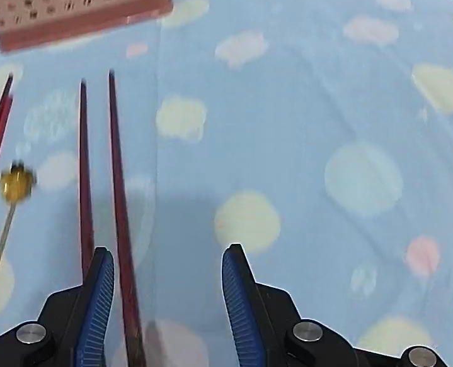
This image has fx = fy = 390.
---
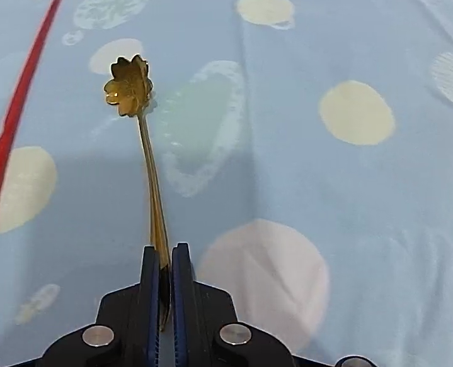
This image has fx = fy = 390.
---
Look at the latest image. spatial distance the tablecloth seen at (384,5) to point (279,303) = 181 millimeters
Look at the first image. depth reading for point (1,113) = 273 millimeters
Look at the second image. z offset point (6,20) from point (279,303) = 113 millimeters
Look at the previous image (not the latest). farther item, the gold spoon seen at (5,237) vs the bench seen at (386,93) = the bench
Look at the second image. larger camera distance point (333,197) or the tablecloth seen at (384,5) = the tablecloth seen at (384,5)
